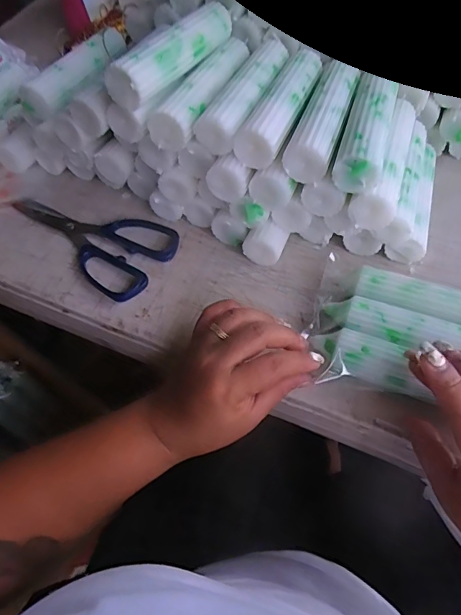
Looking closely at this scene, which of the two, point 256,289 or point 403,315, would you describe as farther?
point 256,289

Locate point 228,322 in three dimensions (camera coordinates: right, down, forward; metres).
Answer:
(-0.001, 0.010, 0.314)

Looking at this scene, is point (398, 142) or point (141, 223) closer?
point (398, 142)

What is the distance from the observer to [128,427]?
1.043 ft

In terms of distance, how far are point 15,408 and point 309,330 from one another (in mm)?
684

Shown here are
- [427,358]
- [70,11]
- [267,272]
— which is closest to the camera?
[427,358]

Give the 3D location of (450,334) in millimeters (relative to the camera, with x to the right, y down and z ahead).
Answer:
(158, 19, 320)

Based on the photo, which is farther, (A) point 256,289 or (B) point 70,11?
(B) point 70,11

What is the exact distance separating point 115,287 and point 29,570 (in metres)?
0.218

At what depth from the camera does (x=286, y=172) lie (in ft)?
1.096

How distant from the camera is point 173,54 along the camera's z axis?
0.338 metres

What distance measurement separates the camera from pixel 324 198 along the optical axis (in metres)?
0.344

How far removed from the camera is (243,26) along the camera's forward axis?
1.375 ft

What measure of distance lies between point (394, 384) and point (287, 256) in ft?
0.499

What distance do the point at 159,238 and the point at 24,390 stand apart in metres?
0.565

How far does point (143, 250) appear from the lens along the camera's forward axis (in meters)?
0.414

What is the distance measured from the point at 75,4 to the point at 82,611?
64.2 centimetres

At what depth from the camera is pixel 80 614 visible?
0.188 m

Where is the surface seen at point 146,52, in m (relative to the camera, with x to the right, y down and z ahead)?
(-0.061, -0.185, 0.323)

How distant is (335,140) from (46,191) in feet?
0.984

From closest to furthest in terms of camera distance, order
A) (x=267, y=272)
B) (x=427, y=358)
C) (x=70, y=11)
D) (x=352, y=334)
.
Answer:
(x=427, y=358) < (x=352, y=334) < (x=267, y=272) < (x=70, y=11)

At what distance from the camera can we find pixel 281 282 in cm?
39.1

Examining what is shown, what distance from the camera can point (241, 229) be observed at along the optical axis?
1.274ft
